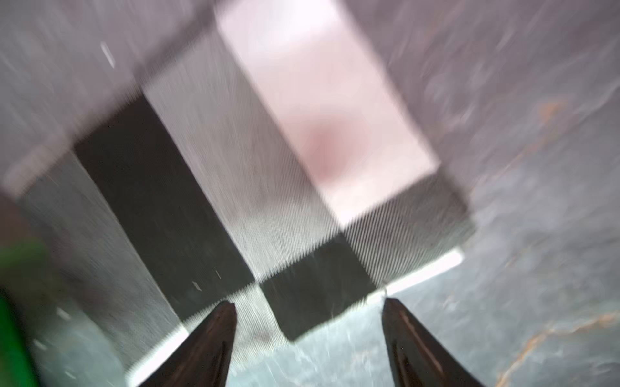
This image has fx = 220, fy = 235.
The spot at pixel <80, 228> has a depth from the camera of 207 mm.
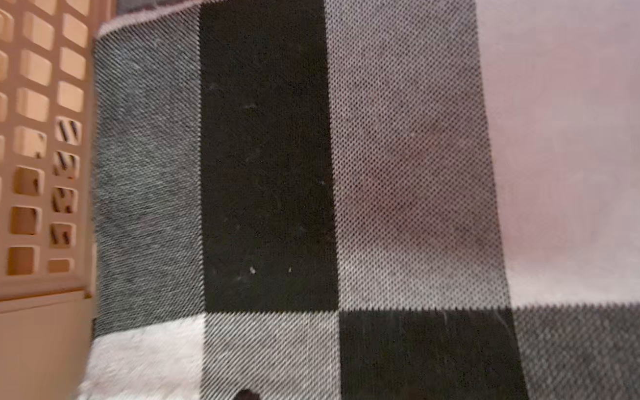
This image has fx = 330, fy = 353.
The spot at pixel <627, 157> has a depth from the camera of 141 mm.
